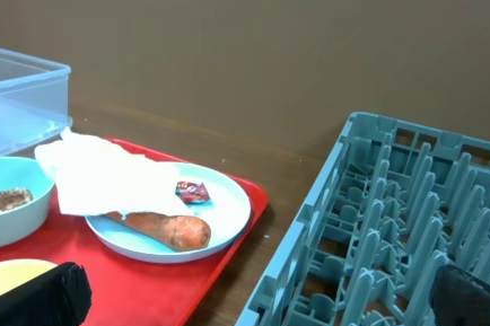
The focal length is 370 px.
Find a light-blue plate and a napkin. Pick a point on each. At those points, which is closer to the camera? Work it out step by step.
Light-blue plate: pixel (225, 211), depth: about 44.2 cm
Napkin: pixel (110, 181), depth: about 37.0 cm
Compare the depths: 37.0 < 44.2
Closer to the camera: napkin
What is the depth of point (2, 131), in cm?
50.0
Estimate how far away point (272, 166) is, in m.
0.587
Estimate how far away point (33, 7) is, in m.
0.734
